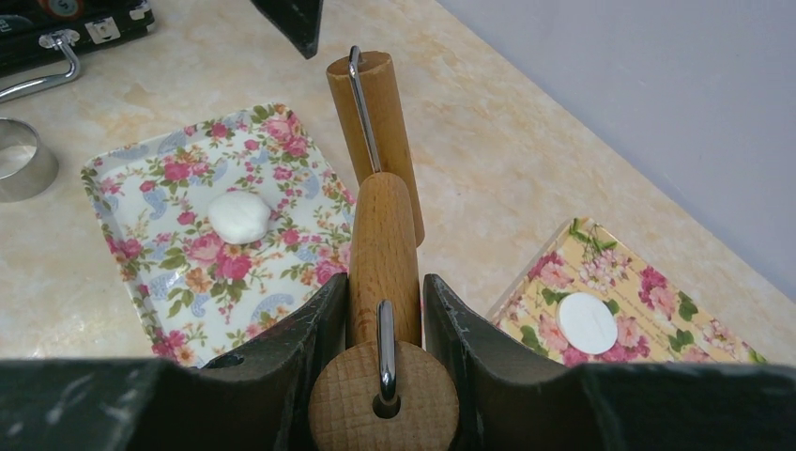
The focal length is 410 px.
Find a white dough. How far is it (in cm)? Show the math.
Location: (238, 211)
Opposite edges: (208, 217), (268, 217)
Span in pixels = 268 − 208 = 60 px
True span ≈ 5.4 cm
Depth = focal length × true span ÷ span in pixels = 410 × 5.4 ÷ 60 = 36.9 cm
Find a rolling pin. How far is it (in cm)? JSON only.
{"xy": [382, 396], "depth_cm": 8.0}
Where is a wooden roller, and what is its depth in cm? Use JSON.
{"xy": [376, 72], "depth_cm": 16.6}
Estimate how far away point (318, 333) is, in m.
0.09
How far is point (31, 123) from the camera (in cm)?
40.4
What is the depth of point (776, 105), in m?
0.41
